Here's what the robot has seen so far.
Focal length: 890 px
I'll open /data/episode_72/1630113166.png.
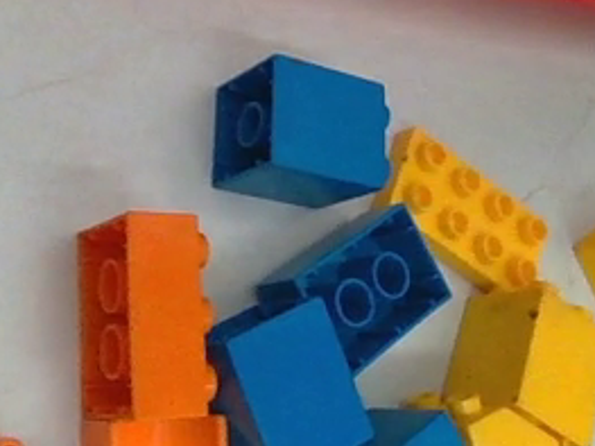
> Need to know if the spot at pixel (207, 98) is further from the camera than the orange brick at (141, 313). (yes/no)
Yes.
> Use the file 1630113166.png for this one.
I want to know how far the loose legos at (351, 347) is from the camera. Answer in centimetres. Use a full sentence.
The photo places the loose legos at (351, 347) at a depth of 25.5 cm.
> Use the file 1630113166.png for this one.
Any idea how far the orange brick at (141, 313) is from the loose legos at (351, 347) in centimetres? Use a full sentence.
The actual distance between the orange brick at (141, 313) and the loose legos at (351, 347) is close to 7.3 cm.
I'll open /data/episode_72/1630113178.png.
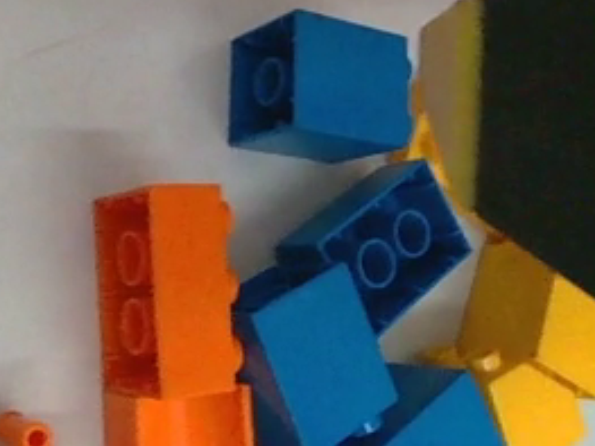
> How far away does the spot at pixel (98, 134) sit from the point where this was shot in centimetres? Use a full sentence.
Seen from the camera, the spot at pixel (98, 134) lies at a depth of 22.5 cm.
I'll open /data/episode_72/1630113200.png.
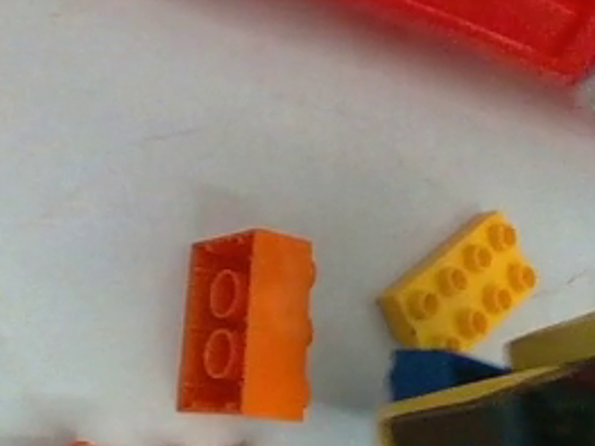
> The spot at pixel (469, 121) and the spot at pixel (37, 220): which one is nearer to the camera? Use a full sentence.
Between the spot at pixel (469, 121) and the spot at pixel (37, 220), the one more in the foreground is the spot at pixel (37, 220).
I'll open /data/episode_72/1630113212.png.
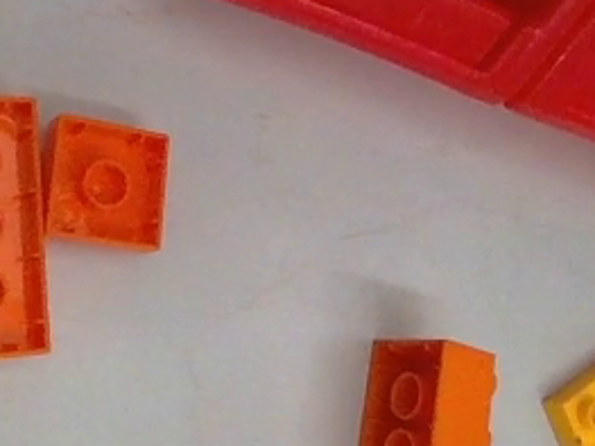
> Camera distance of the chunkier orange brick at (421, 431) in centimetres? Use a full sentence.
The chunkier orange brick at (421, 431) lies at roughly 25.6 cm from the camera.
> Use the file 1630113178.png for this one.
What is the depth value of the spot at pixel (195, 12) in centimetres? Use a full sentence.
The spot at pixel (195, 12) is at a depth of 24.5 cm.
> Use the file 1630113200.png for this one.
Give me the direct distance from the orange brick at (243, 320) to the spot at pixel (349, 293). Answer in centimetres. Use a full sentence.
The actual distance between the orange brick at (243, 320) and the spot at pixel (349, 293) is close to 6.0 cm.
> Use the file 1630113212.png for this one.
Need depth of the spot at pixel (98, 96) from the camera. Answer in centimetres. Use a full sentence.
The spot at pixel (98, 96) sits 24.1 cm from the camera.
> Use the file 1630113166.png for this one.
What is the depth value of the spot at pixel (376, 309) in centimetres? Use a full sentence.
The camera sees the spot at pixel (376, 309) at a depth of 26.6 cm.
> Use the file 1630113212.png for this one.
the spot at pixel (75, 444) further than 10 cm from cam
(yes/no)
Yes.
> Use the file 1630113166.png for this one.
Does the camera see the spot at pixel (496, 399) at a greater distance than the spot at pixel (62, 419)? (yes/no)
Yes.
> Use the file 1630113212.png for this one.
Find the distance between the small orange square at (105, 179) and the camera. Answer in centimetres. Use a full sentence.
The distance from the camera to the small orange square at (105, 179) comes out to 23.3 cm.
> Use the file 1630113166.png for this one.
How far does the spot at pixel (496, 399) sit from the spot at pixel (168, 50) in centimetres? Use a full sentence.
Taking depth into account, the spot at pixel (168, 50) and the spot at pixel (496, 399) are 14.0 cm apart.
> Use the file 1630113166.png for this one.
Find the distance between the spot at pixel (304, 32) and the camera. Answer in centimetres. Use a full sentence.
The distance between the lens and the spot at pixel (304, 32) is 28.7 cm.
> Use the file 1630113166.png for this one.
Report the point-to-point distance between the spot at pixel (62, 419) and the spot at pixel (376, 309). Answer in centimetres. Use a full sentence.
From the spot at pixel (62, 419) to the spot at pixel (376, 309) it is 9.6 cm.
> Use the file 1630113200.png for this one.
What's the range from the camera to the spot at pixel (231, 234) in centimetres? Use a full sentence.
Measured from the camera, the spot at pixel (231, 234) is 24.3 cm away.
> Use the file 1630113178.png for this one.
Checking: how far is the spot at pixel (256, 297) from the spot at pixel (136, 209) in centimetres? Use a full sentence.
The distance from the spot at pixel (256, 297) to the spot at pixel (136, 209) is 3.9 cm.
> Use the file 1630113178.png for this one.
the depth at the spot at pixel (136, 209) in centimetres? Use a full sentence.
The range from the camera to the spot at pixel (136, 209) is 20.9 cm.
